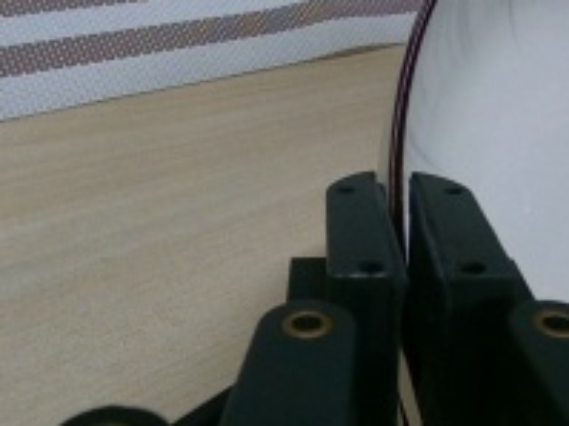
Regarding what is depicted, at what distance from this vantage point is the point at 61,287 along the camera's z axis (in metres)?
0.162

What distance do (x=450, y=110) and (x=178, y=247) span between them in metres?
0.083

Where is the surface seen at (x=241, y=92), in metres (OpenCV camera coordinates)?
(-0.014, -0.040, 0.209)

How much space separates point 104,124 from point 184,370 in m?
0.076

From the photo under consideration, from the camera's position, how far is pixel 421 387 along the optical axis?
8.2 cm

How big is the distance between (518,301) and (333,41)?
17.4 cm

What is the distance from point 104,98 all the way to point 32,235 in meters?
0.049

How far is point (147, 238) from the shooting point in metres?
0.175

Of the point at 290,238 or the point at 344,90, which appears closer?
the point at 290,238

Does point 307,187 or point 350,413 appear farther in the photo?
point 307,187

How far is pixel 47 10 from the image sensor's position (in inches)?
7.96

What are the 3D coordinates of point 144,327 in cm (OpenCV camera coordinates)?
(-3.5, 2.9, 16.3)

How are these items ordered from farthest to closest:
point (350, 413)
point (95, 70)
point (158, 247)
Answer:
point (95, 70), point (158, 247), point (350, 413)

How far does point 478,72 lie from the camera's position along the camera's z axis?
164mm

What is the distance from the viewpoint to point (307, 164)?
202mm

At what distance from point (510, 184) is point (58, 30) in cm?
14.6

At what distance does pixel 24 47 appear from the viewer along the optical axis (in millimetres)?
193

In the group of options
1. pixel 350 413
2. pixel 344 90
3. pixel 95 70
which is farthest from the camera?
pixel 344 90

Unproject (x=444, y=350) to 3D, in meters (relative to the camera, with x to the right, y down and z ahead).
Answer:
(0.020, 0.017, 0.075)

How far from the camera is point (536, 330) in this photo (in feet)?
0.218

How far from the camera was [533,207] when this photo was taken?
0.170 m

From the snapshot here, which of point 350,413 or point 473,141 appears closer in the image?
point 350,413
